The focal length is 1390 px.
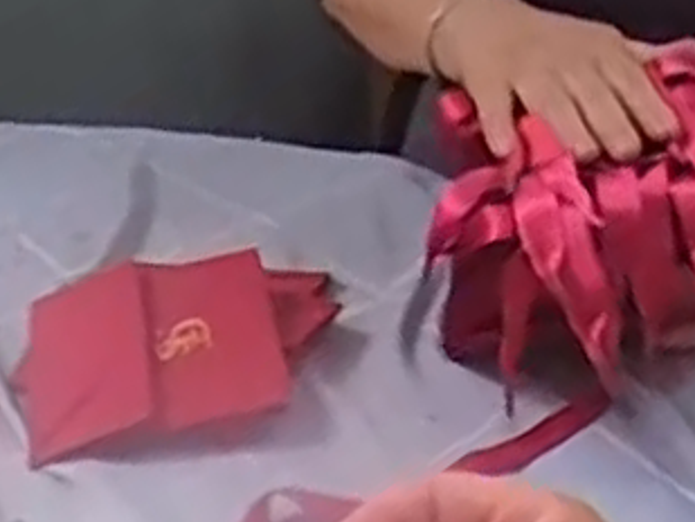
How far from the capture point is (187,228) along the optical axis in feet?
3.254

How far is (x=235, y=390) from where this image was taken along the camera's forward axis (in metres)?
0.730

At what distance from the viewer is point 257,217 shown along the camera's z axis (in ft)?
3.264

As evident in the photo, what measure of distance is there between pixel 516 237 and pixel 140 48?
0.798 metres

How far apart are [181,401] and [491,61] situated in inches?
9.99

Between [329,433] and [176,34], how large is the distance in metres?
0.710

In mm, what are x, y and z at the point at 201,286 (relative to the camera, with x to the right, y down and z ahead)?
(-86, 15, 814)

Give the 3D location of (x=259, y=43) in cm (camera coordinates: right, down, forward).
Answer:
(-8.3, -20.4, 130.7)

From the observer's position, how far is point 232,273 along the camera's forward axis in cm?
82.5

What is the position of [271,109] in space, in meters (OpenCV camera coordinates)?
(-0.073, -0.143, 1.314)

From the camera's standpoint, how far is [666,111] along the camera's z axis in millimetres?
728

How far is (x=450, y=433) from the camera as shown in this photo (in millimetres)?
742

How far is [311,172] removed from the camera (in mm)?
1063

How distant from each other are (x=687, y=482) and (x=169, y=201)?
19.19 inches

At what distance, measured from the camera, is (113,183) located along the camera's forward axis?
1.073 meters

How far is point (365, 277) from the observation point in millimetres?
912
